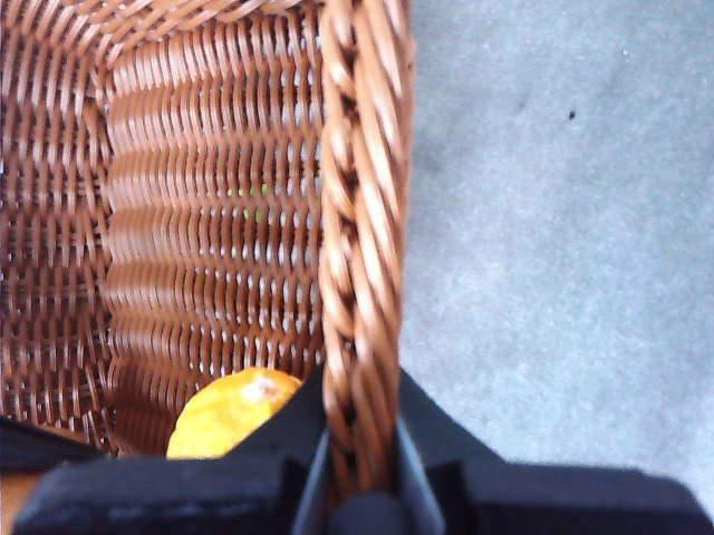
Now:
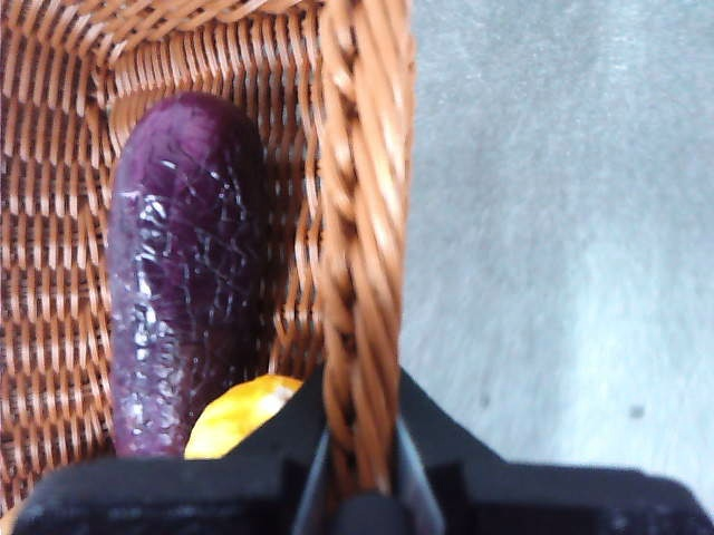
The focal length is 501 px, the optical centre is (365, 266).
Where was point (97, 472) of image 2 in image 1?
on the gripper
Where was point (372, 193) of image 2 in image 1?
moved
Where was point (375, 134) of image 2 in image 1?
moved
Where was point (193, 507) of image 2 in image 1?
on the gripper
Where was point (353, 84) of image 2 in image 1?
moved
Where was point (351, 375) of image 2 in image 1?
moved
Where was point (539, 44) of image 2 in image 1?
out of view
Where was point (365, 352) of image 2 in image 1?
moved
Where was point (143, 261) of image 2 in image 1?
moved
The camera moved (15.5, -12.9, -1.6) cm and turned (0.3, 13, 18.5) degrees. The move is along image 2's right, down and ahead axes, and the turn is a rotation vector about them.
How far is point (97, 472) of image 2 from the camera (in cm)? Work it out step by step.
Same point in image 1: it moves with the camera, so can't triangulate
Depth ~ 5.5 cm
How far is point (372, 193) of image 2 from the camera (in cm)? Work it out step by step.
Same point in image 1: it moved, so can't triangulate
Depth ~ 9.0 cm
